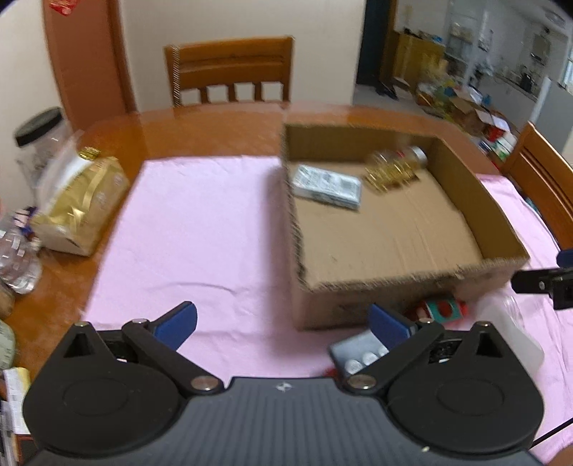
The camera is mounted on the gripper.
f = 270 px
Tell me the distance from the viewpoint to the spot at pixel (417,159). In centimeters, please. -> Maybe 33.7 centimeters.
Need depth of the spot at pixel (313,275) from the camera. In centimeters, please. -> Looks like 25.0 centimeters.
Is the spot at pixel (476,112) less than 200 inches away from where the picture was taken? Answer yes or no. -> Yes
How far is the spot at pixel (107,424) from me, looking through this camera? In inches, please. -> Somewhere near 1.5 inches.
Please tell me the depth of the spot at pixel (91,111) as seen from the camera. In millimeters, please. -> I'd say 1232 millimeters.
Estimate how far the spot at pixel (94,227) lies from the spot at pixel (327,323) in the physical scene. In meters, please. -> Approximately 0.292 meters.
